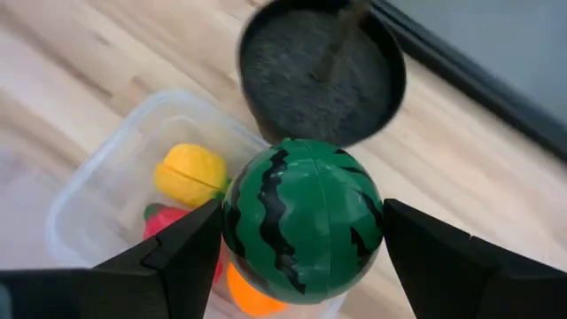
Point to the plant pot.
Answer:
[321,71]

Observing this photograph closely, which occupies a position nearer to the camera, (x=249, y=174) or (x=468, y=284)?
(x=468, y=284)

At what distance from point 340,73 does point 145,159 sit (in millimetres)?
186

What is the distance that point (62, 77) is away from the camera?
270 mm

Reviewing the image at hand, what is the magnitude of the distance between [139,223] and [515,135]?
0.415m

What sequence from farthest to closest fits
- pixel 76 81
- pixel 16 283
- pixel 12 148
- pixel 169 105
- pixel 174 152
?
1. pixel 76 81
2. pixel 12 148
3. pixel 174 152
4. pixel 169 105
5. pixel 16 283

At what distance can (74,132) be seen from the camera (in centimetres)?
25.8

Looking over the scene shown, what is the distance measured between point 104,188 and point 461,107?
384mm

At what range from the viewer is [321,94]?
21.3 centimetres

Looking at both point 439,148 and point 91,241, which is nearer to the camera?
point 91,241

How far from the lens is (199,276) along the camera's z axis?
79 millimetres

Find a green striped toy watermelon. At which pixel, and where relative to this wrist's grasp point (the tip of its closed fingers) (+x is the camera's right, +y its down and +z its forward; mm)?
(303, 217), offset (-4, -1, -20)

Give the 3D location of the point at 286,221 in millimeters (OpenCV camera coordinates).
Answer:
(2, 19, 89)

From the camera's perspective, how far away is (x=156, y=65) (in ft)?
0.945

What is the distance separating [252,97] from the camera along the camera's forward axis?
191 mm

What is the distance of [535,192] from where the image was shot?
318mm

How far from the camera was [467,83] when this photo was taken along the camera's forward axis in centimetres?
32.9

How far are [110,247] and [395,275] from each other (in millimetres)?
253

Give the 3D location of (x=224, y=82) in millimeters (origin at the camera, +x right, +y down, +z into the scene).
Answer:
(-58, -81, 294)
